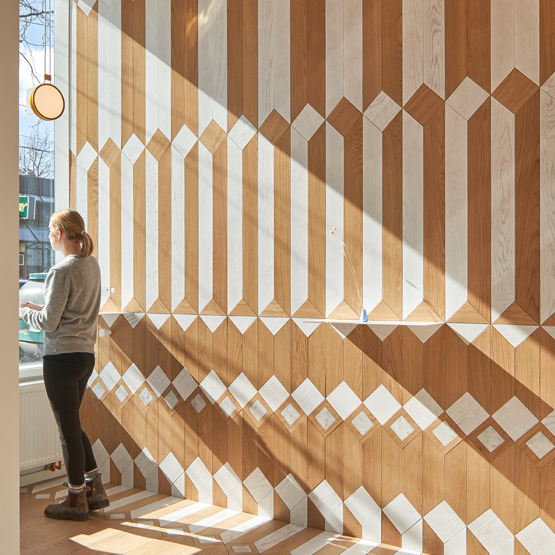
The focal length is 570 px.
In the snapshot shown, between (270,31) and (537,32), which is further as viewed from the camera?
(270,31)

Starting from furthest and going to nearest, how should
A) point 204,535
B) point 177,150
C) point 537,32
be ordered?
point 177,150 → point 204,535 → point 537,32

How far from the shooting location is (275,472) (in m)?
3.15

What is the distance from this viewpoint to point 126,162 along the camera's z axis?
378 centimetres

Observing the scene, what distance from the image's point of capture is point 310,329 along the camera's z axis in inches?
121

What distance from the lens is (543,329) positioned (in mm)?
2471

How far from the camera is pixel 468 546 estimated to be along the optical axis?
2.61 meters

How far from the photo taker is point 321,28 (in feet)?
9.93

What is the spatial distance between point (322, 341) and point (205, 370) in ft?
2.69

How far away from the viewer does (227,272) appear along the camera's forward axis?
11.0 ft

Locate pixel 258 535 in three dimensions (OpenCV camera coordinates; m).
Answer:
(-0.10, 1.33, 2.92)

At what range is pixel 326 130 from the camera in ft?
9.89

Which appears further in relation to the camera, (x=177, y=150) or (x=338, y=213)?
(x=177, y=150)

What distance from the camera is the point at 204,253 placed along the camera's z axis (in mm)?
3443

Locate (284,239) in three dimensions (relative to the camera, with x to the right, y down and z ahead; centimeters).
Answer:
(4, -21, 316)

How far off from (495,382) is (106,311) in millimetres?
2558

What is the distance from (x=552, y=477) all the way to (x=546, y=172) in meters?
1.32

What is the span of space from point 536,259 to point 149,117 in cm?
249

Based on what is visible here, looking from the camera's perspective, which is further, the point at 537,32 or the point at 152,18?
the point at 152,18

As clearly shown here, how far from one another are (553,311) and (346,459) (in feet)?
4.12

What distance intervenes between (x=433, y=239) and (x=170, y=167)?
1743mm

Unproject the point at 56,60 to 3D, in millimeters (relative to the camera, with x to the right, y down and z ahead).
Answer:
(-1586, -1559, 4062)

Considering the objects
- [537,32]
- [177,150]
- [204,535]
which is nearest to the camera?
[537,32]
